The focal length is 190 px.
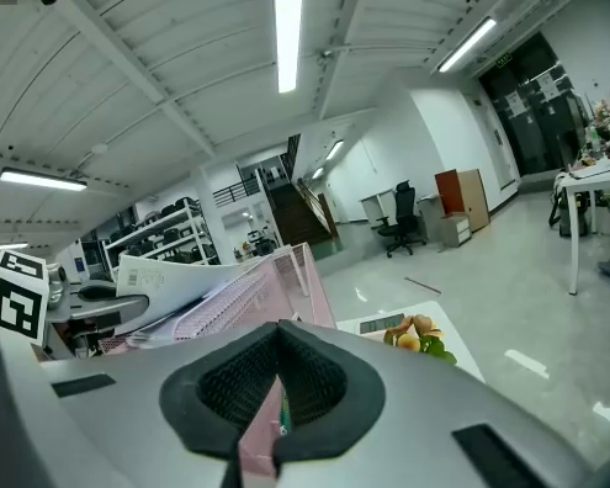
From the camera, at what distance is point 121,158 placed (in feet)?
5.765

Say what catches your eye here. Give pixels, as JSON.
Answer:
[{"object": "organizer", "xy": [288, 275]}]

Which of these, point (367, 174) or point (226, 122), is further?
point (367, 174)

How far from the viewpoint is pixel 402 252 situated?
2921 mm

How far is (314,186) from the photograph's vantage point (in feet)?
17.840

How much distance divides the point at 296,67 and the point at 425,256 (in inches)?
107.77

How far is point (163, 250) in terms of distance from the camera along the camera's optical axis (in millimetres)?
2454

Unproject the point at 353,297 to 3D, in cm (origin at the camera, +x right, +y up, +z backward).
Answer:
(58.5, -64.9, -222.4)

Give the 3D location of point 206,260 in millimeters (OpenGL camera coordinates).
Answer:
(-1371, -251, -2383)

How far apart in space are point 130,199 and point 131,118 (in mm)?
1952

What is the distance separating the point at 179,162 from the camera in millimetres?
2647

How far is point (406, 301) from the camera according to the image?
68.26 inches

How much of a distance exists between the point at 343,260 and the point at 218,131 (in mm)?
3073

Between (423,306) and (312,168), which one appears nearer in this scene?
(423,306)

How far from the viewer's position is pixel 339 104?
112.33 inches

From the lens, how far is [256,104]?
7.048 feet

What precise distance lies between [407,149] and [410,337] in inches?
139.86

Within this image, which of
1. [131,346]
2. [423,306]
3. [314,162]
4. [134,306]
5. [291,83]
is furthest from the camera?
[314,162]
